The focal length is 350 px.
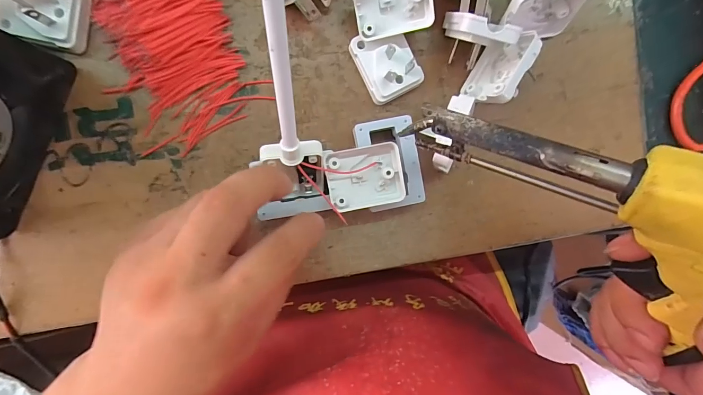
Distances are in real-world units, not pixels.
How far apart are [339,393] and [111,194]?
195 mm

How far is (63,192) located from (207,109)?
0.352ft

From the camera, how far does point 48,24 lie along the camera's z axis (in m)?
0.21

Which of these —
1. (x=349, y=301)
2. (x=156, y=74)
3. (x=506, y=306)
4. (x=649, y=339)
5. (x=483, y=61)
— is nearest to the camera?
(x=649, y=339)

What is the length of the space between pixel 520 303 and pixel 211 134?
0.36 m

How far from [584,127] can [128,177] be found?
33.5cm

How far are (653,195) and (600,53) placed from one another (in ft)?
0.63

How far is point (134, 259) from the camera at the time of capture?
0.16 m

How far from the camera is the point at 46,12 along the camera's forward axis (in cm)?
20.8

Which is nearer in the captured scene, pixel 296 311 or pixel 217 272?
pixel 217 272

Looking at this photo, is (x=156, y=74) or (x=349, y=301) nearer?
(x=156, y=74)

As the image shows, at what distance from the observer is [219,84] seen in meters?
0.24

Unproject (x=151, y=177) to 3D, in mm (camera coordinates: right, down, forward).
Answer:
(-136, -14, 239)

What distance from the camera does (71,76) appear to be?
226 mm

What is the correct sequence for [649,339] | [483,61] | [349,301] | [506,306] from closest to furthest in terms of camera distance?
[649,339], [483,61], [349,301], [506,306]

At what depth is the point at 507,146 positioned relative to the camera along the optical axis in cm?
16.0

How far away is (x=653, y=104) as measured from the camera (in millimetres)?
274

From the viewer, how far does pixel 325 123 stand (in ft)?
0.81

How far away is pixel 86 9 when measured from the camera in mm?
220

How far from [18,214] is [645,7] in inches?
18.52

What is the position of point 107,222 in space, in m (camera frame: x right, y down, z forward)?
(-0.167, 0.017, 0.239)

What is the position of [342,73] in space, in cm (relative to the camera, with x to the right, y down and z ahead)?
(-0.6, -8.8, 24.7)

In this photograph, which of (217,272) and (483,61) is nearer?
(217,272)
